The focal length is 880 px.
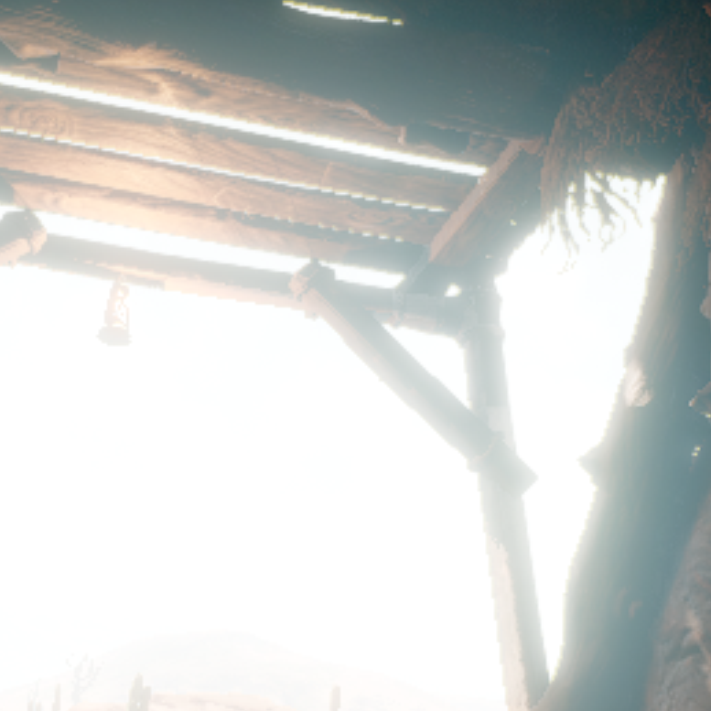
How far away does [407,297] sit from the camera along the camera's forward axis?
681cm

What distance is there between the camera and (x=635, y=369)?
493cm

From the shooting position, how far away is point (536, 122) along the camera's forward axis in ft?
15.3

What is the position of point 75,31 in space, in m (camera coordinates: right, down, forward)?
(-1.30, -1.46, 4.04)

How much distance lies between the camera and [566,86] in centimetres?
457

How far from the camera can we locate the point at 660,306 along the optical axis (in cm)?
491

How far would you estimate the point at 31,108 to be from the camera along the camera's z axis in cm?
522

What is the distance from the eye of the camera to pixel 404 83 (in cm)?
440

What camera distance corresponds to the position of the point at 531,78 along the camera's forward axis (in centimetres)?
451

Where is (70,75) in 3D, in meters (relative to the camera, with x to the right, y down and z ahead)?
(-1.64, -1.57, 4.99)

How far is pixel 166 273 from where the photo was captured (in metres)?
6.29

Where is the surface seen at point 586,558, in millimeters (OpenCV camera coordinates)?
(1161, 1094, 4845)
